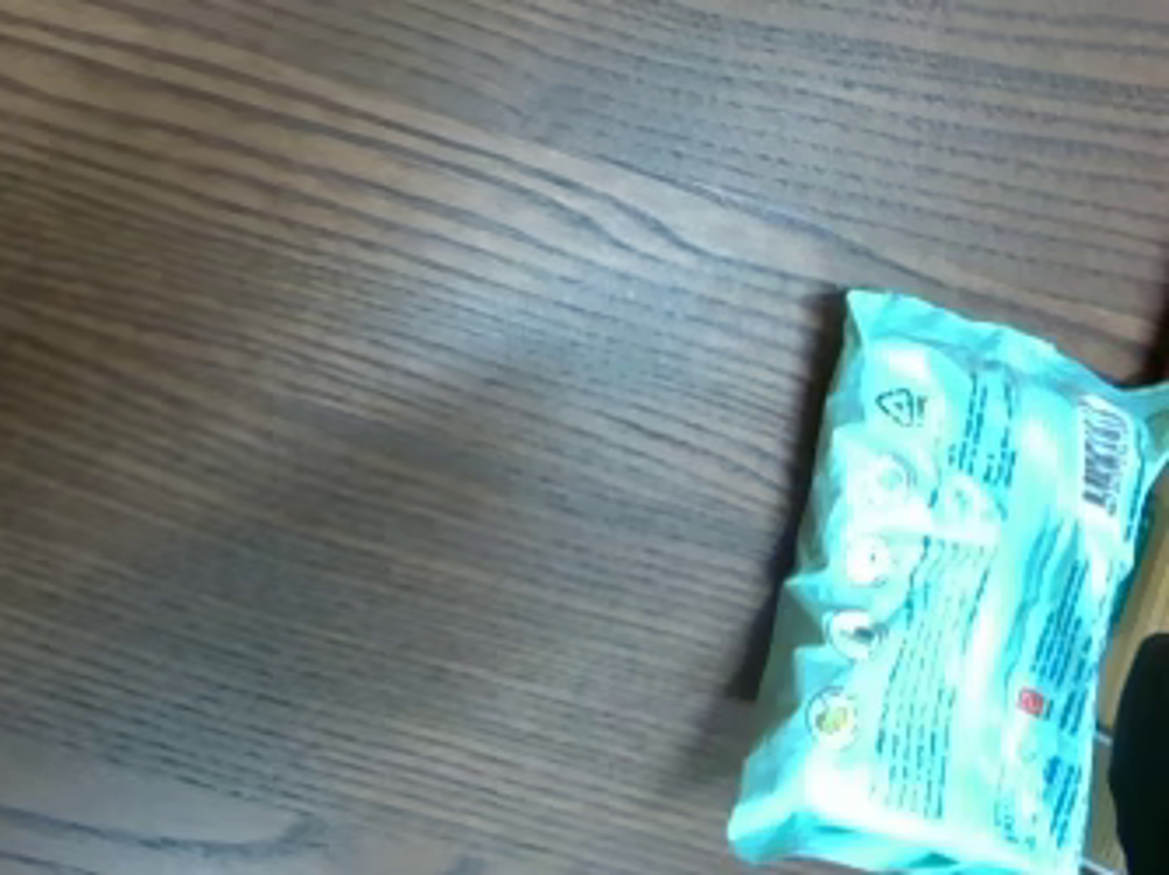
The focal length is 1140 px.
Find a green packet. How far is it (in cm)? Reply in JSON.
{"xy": [992, 456], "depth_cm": 25.0}
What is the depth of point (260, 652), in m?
0.26
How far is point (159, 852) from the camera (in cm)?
25.9
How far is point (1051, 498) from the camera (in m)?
0.25
